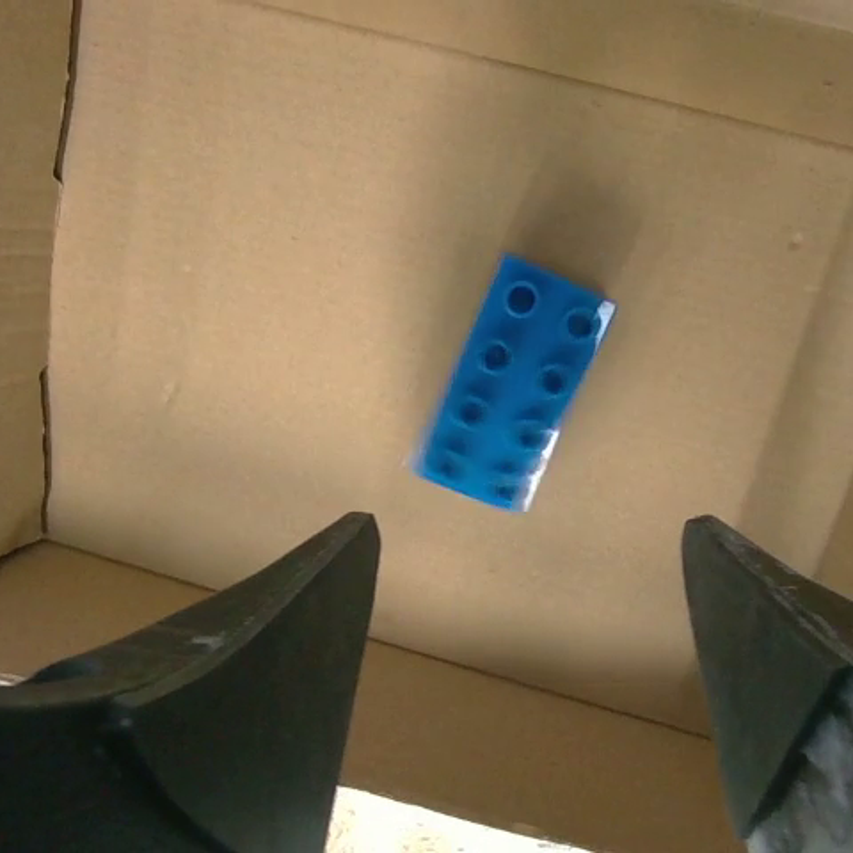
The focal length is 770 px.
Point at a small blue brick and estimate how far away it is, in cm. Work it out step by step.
Position in the image: (544, 318)
Endpoints: (466, 494), (561, 278)
Apparent size = √((561 - 466)² + (494 - 278)²) = 236 px
Actual size ≈ 6.4 cm
Depth = focal length · actual size / apparent size = 770 · 6.4 / 236 = 20.9 cm
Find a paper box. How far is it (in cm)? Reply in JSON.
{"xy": [194, 196], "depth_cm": 22.3}
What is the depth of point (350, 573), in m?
0.127
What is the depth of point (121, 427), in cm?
24.4
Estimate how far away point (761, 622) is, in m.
0.098
